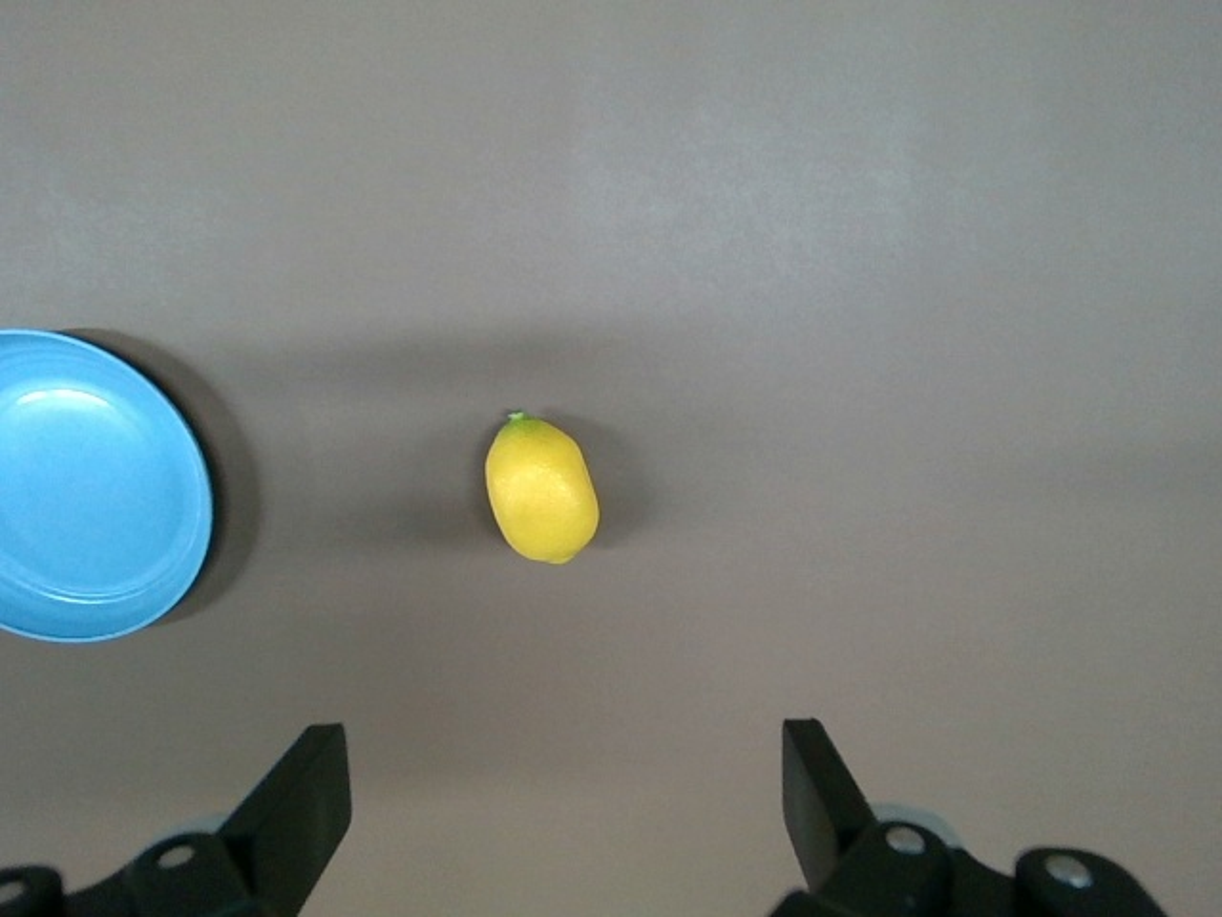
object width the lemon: 60 millimetres
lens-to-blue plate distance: 462 millimetres
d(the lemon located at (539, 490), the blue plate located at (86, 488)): 295 millimetres
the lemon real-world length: 94 millimetres
